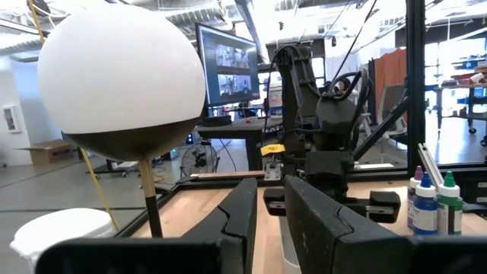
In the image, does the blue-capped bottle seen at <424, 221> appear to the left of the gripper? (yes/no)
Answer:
no
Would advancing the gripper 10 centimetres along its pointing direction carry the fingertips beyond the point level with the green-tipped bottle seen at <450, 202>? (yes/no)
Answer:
no
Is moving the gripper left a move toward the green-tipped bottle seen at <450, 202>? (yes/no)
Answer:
no
